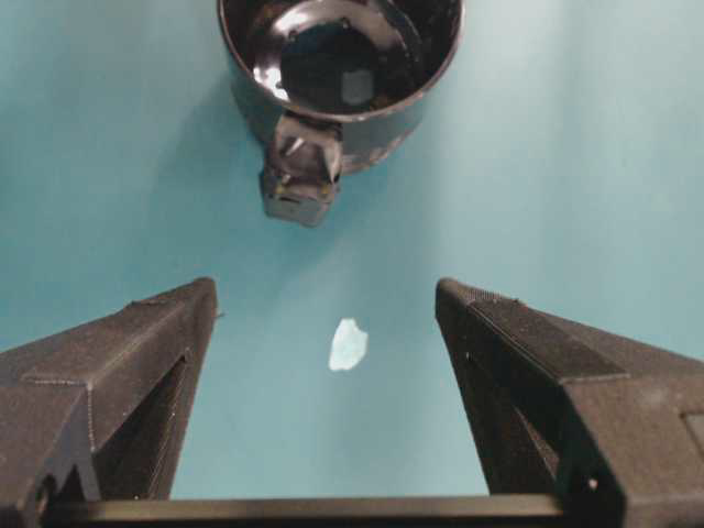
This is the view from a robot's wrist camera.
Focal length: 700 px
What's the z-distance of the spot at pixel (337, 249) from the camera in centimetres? 24.9
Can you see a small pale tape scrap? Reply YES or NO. YES.
